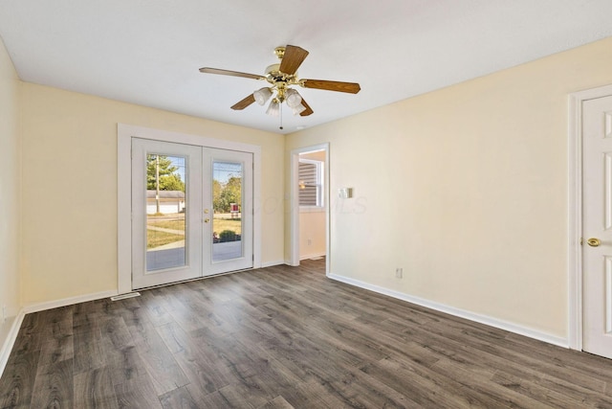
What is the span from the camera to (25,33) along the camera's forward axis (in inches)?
87.6

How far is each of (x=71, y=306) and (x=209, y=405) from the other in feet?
8.97

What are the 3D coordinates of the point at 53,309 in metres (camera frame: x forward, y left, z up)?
(3.30, 2.90, -1.21)

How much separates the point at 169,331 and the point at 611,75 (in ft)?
14.4

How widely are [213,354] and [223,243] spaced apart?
259 cm

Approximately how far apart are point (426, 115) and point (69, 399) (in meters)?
4.07

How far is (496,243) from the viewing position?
289cm

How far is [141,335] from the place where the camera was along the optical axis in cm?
268

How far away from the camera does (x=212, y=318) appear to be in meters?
3.07

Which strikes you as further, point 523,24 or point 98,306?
point 98,306

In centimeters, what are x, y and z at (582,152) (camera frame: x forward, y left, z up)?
(241, -232, 43)

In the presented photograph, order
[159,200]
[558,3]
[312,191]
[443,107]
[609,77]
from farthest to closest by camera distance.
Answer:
[312,191] > [159,200] > [443,107] > [609,77] > [558,3]

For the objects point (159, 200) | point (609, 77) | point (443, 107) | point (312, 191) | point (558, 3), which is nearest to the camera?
point (558, 3)

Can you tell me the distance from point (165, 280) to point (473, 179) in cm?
423

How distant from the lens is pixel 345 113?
423cm

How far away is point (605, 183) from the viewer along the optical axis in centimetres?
233

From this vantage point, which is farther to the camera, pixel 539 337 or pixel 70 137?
pixel 70 137

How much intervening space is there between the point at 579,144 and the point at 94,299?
5.37m

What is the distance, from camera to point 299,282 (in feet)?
14.5

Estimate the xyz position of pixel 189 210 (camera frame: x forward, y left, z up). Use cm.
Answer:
(437, 176, -9)

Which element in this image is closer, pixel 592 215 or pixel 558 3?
pixel 558 3

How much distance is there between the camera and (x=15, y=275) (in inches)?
114

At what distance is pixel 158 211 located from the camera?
13.5 feet
